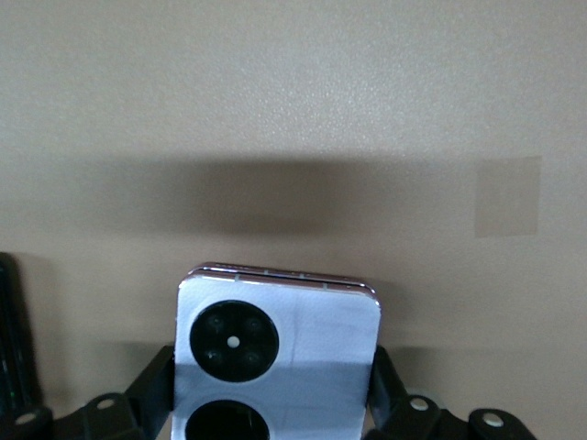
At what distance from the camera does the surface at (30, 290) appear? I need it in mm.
142 millimetres.
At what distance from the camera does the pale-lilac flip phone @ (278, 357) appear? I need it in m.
0.130 metres.
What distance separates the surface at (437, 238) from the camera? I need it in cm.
13.4 centimetres.
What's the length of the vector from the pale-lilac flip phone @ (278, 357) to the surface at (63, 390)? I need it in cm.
9.9 centimetres.
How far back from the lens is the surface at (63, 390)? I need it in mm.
152 millimetres.
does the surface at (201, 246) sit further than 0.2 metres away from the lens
Nope.
